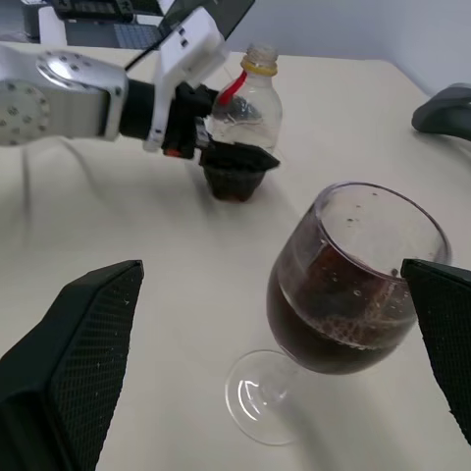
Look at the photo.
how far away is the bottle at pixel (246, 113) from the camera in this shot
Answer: ~13.2 in.
